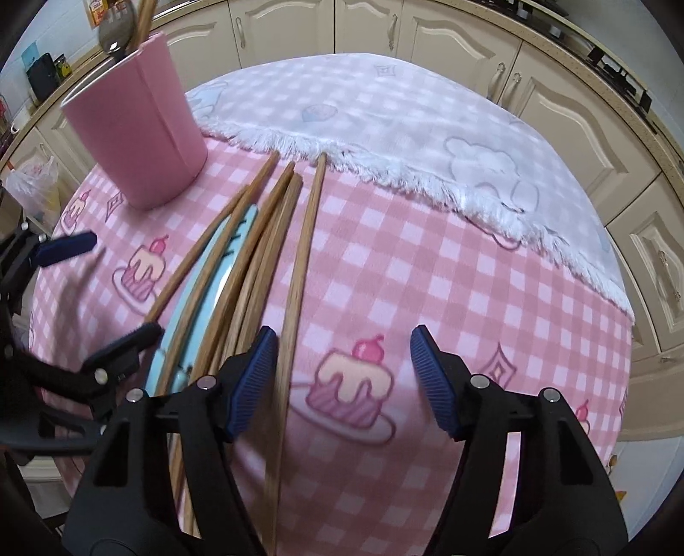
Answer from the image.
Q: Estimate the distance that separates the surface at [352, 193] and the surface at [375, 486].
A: 16.3 cm.
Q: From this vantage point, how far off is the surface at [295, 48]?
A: 82.5 cm.
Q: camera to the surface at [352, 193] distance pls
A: 15.7 cm.
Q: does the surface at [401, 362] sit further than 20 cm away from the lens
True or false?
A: False.
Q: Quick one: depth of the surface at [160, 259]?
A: 13.8 cm.
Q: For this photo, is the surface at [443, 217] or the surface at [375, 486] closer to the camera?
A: The surface at [375, 486].
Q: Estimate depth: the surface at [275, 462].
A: 9.5 cm.
